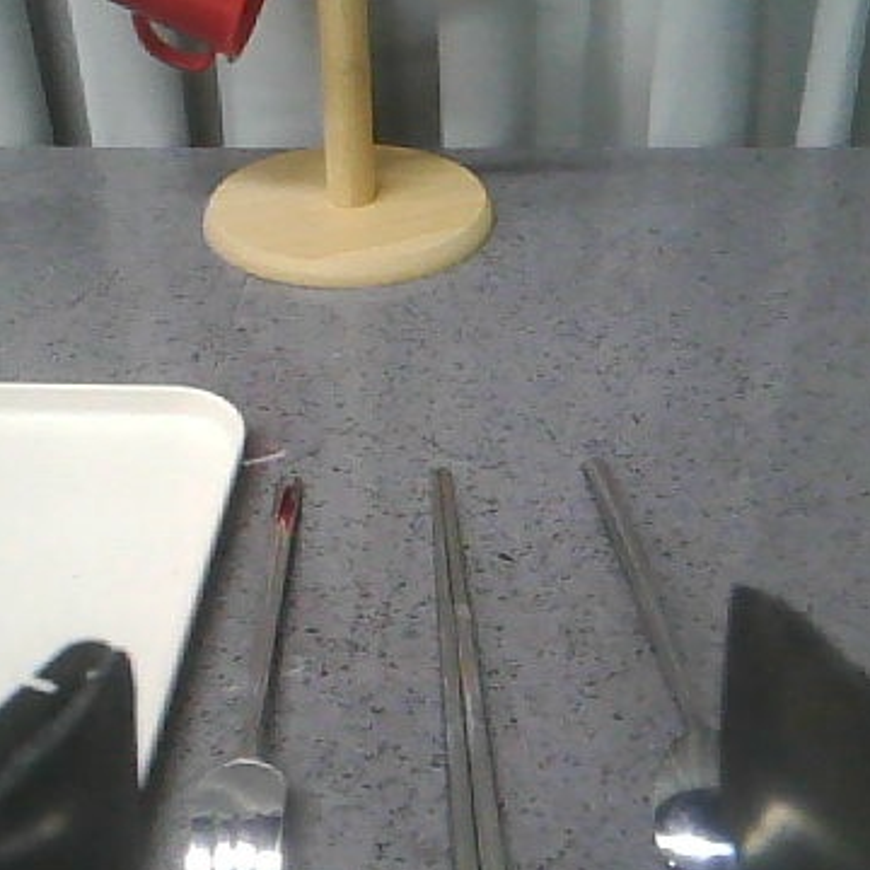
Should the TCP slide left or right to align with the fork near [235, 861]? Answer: Left
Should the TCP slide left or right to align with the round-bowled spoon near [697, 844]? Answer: Right
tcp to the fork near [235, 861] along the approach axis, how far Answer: 14.5 centimeters
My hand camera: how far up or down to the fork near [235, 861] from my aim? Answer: 14.8 centimeters down
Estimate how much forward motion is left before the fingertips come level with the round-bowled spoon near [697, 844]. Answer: 15.3 centimeters
